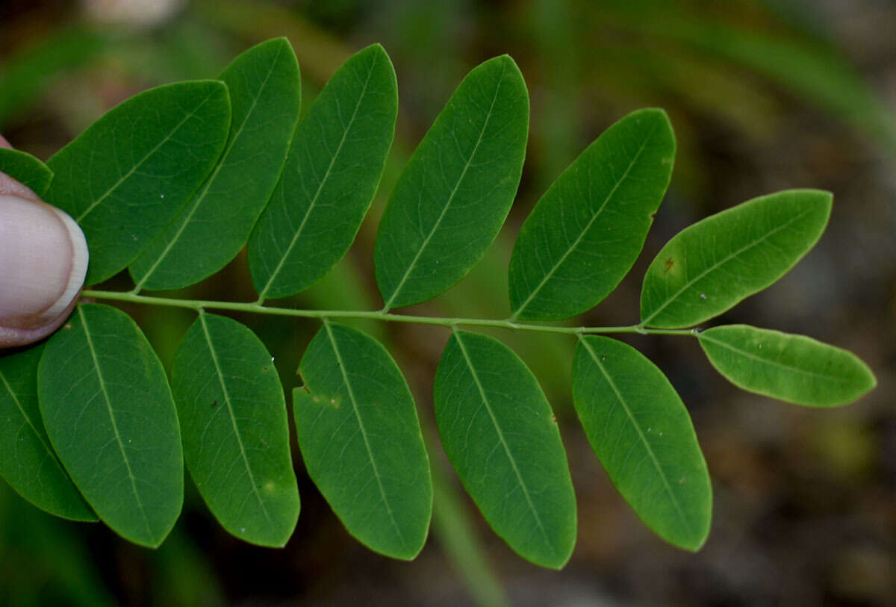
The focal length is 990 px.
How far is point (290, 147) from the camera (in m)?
0.104
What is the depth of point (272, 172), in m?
0.103
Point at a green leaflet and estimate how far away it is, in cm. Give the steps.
Pixel: (327, 176)
Opposite edges: (263, 300), (384, 51)
Span in the image = sqrt((384 - 263)^2 + (300 - 51)^2) = 277 px
Actual span ≈ 2.9 cm
Distance = focal length * actual span / span in the image = 990 * 2.9 / 277 = 10.4 cm
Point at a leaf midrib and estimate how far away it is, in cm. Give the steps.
Pixel: (451, 196)
Opposite edges: (388, 309), (506, 63)
Span in the image = sqrt((506 - 388)^2 + (309 - 63)^2) = 273 px
Actual span ≈ 2.8 cm
Distance = focal length * actual span / span in the image = 990 * 2.8 / 273 = 10.2 cm
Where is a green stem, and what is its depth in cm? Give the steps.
Pixel: (363, 313)
Opposite edges: (85, 295), (694, 331)
Span in the image = sqrt((694 - 85)^2 + (331 - 295)^2) = 610 px
Actual span ≈ 6.5 cm
Distance = focal length * actual span / span in the image = 990 * 6.5 / 610 = 10.5 cm
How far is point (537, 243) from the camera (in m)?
0.101
